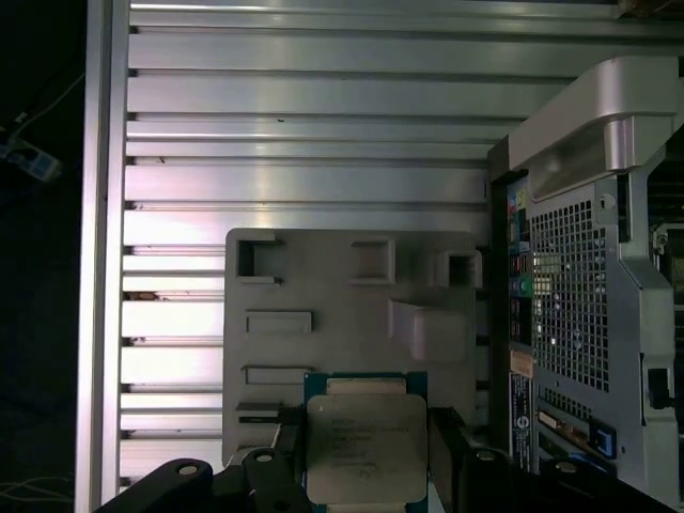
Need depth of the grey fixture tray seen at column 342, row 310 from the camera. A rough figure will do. 36 centimeters from the camera.
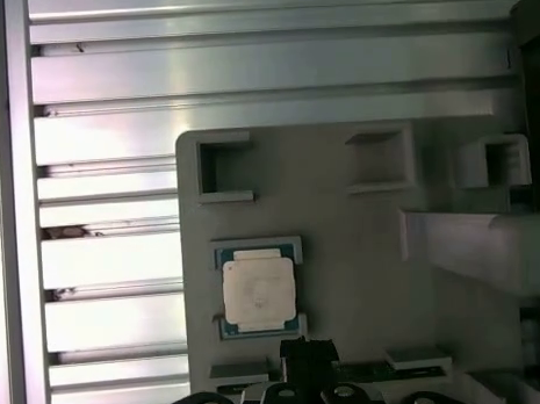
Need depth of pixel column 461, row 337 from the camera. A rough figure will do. 30 centimeters from the camera.
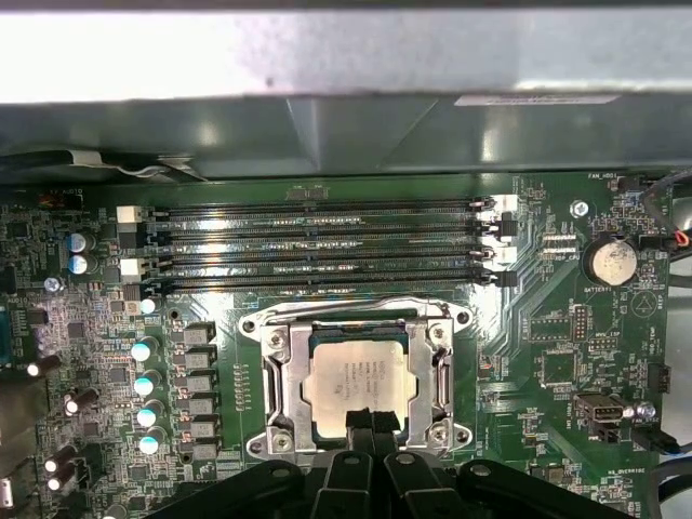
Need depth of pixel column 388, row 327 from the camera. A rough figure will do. 19 centimeters from the camera.
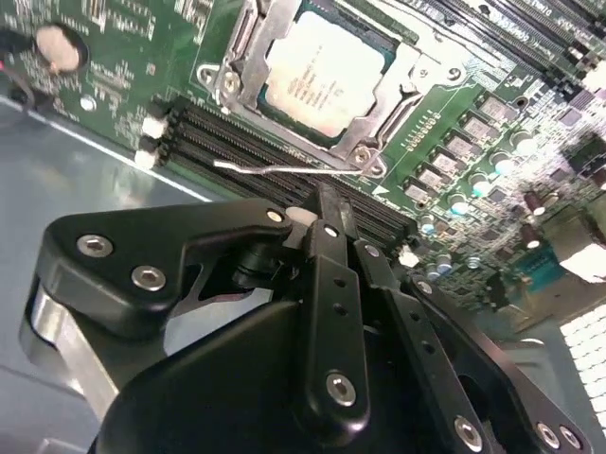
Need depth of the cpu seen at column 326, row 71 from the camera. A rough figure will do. 16 centimeters from the camera.
